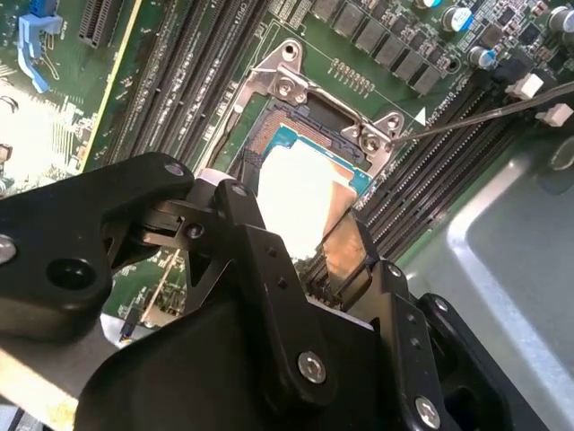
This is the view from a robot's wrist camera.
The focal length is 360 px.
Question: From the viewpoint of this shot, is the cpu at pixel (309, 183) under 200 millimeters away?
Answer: Yes

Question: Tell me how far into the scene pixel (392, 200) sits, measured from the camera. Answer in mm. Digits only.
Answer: 181

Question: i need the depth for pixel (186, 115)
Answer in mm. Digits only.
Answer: 153

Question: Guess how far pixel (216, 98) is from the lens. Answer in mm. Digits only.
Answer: 151

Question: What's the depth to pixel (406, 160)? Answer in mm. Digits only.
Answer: 169

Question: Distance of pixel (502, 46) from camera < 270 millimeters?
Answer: Yes

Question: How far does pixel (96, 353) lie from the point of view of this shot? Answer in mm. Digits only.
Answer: 60

